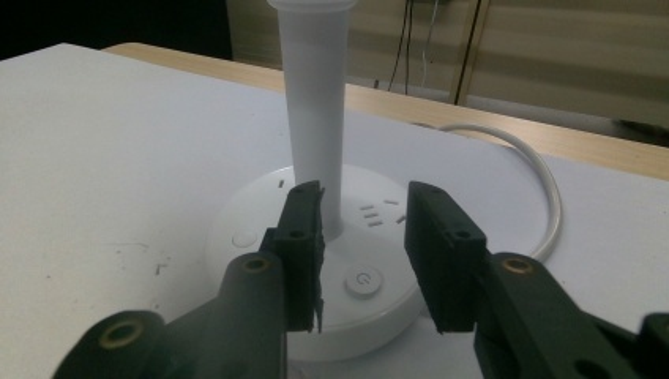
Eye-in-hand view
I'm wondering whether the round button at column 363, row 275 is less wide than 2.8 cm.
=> yes
